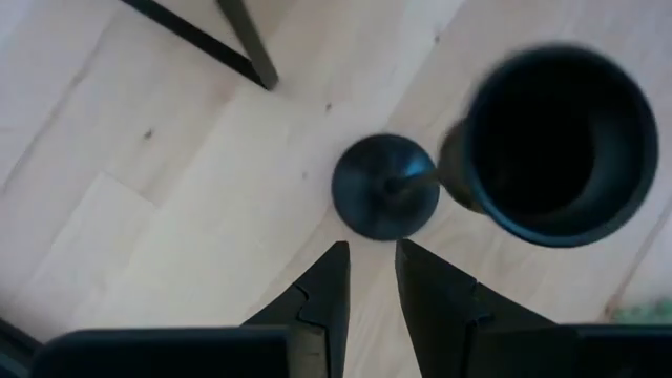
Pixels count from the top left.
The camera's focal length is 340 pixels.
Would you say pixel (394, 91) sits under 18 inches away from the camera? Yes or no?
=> Yes
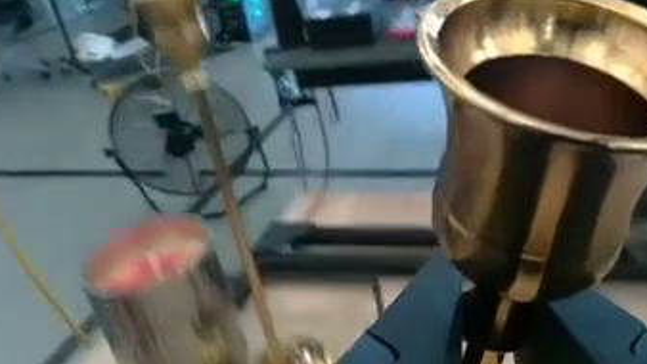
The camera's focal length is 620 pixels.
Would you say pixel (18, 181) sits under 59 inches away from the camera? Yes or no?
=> No
